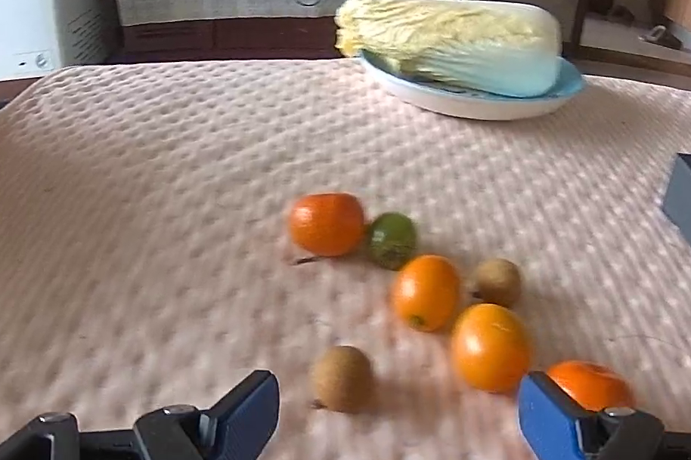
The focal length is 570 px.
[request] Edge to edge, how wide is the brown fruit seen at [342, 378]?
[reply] 24 mm.
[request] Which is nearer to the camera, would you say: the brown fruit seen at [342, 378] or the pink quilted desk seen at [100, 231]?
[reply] The brown fruit.
